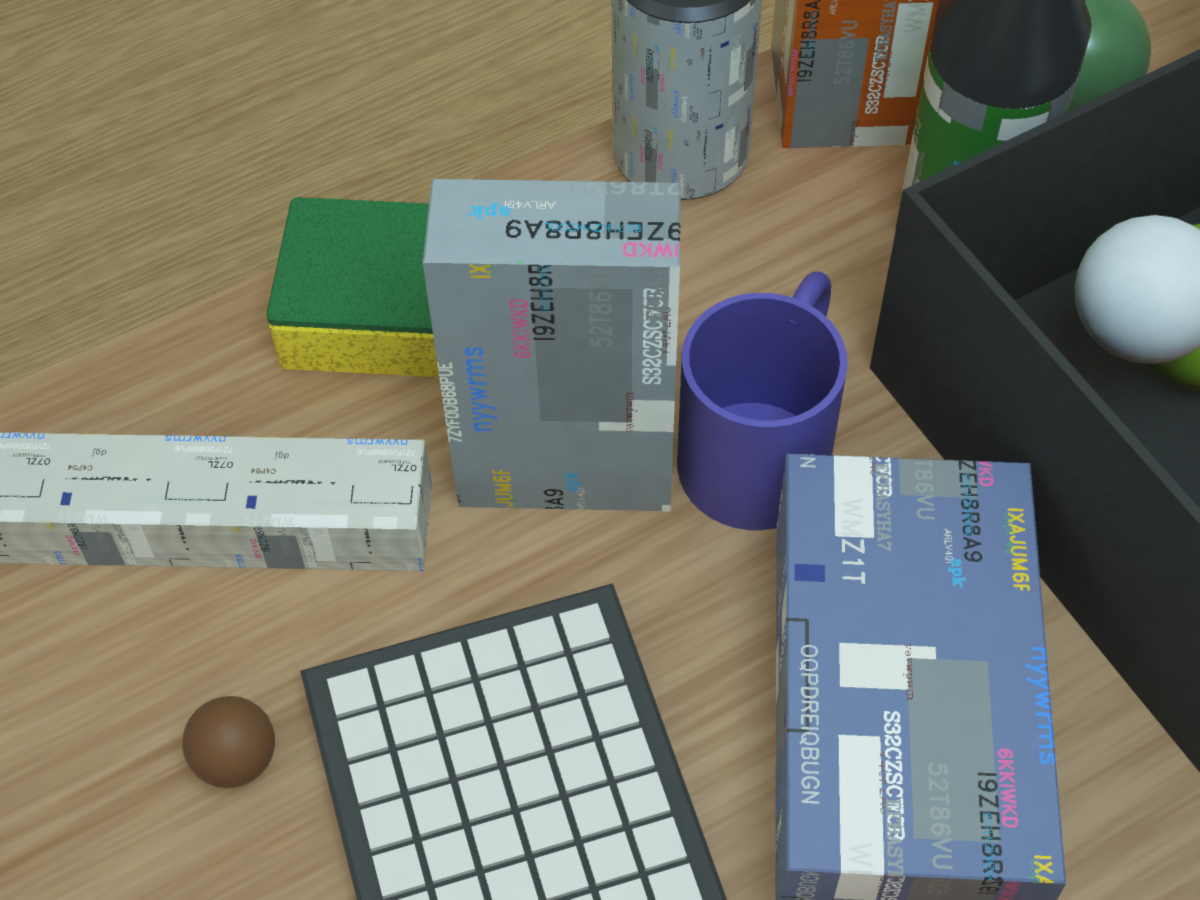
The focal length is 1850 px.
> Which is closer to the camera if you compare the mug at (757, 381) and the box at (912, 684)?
The box
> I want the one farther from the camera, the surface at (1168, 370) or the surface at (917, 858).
The surface at (1168, 370)
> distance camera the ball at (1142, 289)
716 millimeters
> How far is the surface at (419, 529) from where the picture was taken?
753 millimeters
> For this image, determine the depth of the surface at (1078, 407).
679 millimeters
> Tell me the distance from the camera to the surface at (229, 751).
695 millimeters
